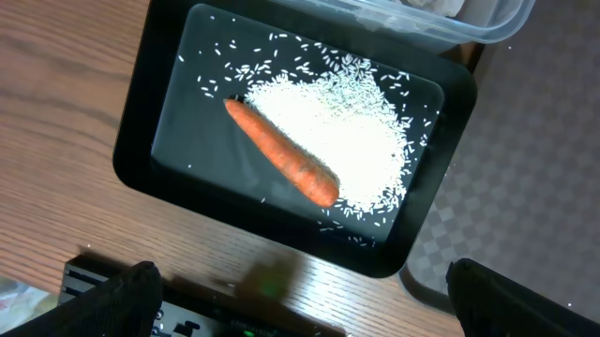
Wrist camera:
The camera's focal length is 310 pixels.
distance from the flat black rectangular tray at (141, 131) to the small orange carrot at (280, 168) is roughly 13.7 centimeters
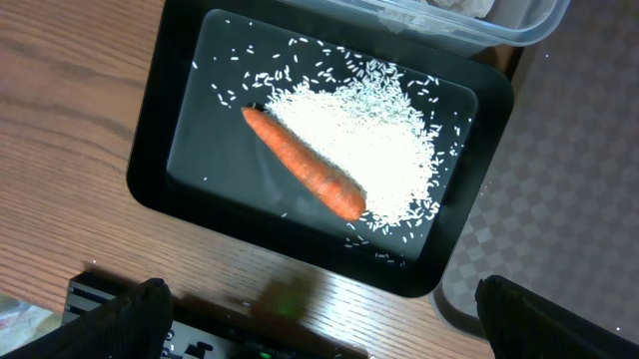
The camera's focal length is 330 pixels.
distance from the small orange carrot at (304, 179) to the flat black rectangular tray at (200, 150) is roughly 10.4 centimeters
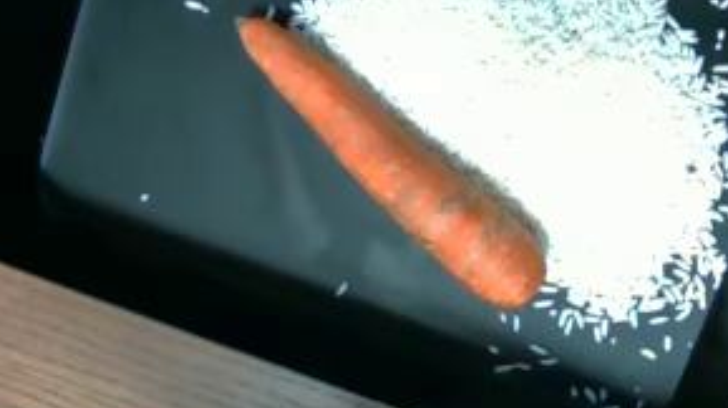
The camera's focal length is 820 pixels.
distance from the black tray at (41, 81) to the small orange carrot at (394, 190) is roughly 13.5 centimeters
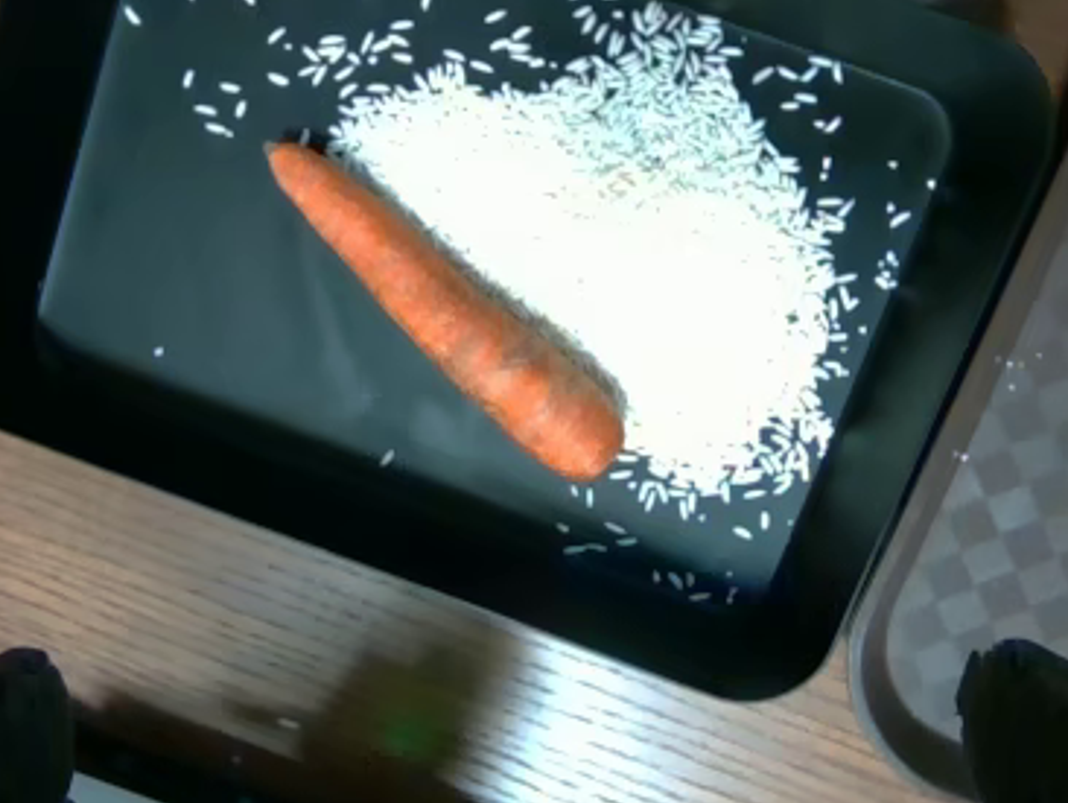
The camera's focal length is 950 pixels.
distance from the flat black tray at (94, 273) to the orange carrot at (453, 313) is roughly 12.0 centimeters
